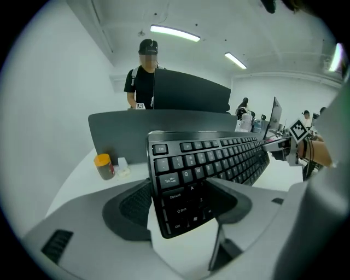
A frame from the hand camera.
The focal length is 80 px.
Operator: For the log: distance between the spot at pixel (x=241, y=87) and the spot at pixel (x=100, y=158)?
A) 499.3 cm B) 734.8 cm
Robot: A
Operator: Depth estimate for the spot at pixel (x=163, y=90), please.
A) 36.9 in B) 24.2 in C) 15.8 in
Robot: C
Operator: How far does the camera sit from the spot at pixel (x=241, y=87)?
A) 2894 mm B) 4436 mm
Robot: A
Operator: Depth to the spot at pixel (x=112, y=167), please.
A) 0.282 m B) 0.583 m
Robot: A
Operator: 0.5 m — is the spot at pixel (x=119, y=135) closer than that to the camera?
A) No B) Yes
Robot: B
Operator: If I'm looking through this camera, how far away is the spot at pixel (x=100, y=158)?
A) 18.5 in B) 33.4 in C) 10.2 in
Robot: C
